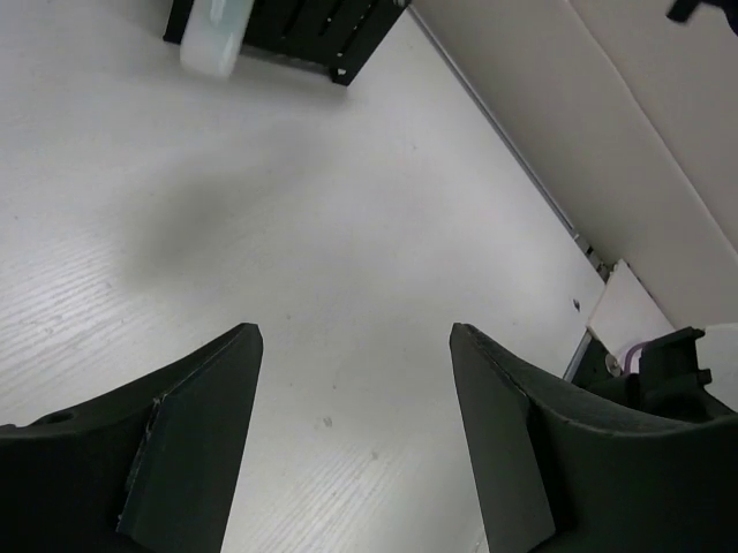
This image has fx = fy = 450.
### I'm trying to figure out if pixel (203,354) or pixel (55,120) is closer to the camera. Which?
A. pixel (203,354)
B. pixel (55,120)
A

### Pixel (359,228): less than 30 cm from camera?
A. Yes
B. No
B

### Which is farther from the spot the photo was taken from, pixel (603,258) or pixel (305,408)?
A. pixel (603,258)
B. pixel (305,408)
A

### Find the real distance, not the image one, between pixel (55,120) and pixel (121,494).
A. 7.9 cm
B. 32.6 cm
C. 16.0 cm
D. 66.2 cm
B

